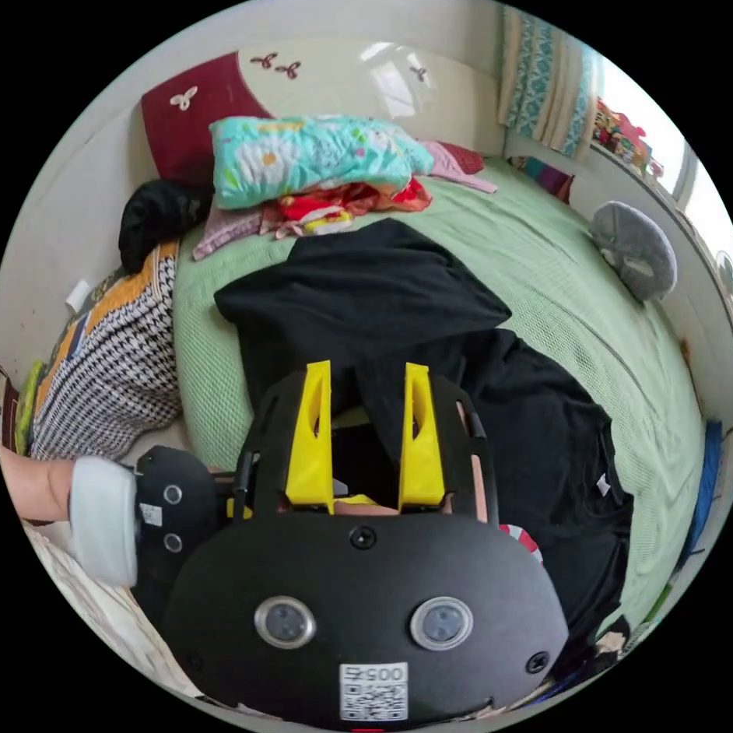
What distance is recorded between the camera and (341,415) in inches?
7.87

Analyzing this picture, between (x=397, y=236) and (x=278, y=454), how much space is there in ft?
1.05

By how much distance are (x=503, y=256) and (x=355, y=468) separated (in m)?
0.41

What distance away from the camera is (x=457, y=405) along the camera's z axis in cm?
8.8

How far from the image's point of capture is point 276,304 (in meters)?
0.23

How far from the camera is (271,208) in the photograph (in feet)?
1.08

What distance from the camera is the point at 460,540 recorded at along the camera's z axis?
0.04 meters

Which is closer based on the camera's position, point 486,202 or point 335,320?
point 335,320

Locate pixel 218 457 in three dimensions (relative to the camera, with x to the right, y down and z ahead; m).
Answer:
(-0.170, 0.102, 0.201)

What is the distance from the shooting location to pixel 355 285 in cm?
24.6

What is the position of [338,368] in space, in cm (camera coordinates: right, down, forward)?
(-2.6, 0.2, 20.1)

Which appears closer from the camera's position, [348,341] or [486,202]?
[348,341]

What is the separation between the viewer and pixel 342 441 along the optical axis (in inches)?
7.41

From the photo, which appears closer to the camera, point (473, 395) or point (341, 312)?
point (473, 395)

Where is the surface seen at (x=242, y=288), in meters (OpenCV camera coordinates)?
(-0.164, -0.104, 0.250)

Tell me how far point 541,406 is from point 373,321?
0.693 feet

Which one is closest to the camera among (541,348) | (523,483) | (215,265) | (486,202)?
(523,483)

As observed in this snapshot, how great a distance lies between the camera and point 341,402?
0.646 feet

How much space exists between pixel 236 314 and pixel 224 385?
90mm

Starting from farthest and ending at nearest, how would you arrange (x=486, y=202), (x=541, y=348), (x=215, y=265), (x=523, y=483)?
(x=486, y=202), (x=215, y=265), (x=541, y=348), (x=523, y=483)

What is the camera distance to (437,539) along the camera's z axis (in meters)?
0.04

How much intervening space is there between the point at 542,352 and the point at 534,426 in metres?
0.11

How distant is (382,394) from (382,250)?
191 millimetres
